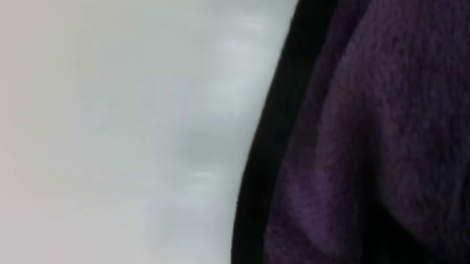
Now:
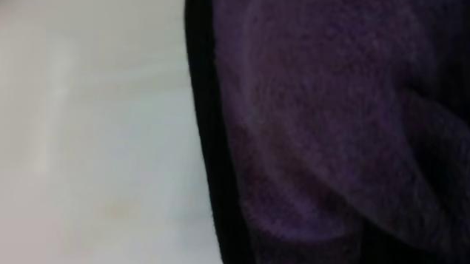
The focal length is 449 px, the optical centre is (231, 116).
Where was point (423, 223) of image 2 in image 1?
moved
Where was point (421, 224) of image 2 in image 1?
moved
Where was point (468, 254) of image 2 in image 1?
on the gripper
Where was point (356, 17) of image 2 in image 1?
out of view
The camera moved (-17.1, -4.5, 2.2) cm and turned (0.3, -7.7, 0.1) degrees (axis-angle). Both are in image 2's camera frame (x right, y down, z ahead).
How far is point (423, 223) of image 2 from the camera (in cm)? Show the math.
Match in image 1: it moved, so can't triangulate
Depth by eye: about 11.0 cm
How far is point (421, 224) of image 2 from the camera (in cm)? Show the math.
Match in image 1: it moved, so can't triangulate
Depth by eye: about 11.1 cm
